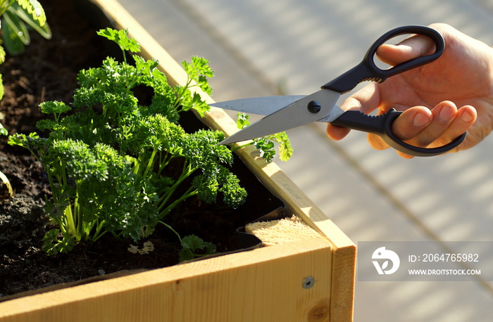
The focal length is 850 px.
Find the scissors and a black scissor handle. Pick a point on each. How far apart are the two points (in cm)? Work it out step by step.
Scissors: at (329, 99), depth ≈ 71.9 cm
Black scissor handle: at (387, 132), depth ≈ 70.3 cm
Offset in the image plane ≈ 5.5 cm
Depth offset = 71.9 − 70.3 = 1.6 cm
Total distance = √(offset in the image plane² + depth offset²) = √(5.5² + 1.6²) = 5.7 cm
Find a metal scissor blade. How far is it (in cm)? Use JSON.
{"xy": [289, 116], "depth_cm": 71.0}
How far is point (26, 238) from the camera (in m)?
0.73
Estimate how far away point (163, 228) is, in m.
0.76
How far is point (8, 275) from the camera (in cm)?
69.2
